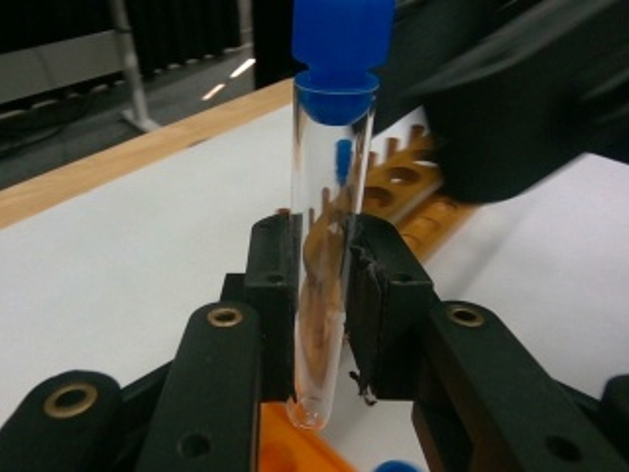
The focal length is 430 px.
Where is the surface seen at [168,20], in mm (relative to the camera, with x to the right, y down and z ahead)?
(-783, -1149, 2212)

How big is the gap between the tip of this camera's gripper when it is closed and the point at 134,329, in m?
0.201

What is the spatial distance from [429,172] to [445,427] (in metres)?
0.215

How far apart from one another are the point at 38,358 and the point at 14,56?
1.570 meters

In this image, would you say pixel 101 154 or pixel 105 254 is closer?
pixel 105 254

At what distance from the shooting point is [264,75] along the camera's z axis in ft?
5.415

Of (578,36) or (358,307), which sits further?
(358,307)

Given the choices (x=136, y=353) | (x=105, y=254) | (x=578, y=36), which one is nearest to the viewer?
(x=578, y=36)

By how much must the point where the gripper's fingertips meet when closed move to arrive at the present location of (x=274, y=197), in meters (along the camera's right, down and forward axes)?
(-0.037, -0.042, 0.274)

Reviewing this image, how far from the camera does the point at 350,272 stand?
85mm

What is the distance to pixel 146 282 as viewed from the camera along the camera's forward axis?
299mm

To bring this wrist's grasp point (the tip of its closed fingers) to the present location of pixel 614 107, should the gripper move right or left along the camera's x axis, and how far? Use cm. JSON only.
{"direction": "right", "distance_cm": 4.3}

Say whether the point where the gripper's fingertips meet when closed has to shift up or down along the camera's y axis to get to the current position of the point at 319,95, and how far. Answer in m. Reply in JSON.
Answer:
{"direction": "up", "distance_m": 0.028}

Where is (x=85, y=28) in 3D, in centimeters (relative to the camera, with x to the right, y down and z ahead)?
(-105.7, -95.8, 187.8)

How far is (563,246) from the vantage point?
35.5cm

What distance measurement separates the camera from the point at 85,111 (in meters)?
1.937

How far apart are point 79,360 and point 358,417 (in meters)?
0.168

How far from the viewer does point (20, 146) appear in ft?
5.460

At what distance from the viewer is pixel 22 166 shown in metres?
1.559

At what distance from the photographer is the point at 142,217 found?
35.6cm

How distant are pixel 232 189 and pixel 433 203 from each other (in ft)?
0.584

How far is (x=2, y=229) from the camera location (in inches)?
14.36

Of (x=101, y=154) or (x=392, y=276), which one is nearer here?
(x=392, y=276)

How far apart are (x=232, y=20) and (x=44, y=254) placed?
102.63 inches

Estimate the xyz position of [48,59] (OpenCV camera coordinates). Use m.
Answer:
(-0.958, -0.634, 1.452)

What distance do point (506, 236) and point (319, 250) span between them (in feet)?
1.053

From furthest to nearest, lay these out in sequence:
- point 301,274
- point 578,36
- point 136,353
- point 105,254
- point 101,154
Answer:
point 101,154
point 105,254
point 136,353
point 301,274
point 578,36
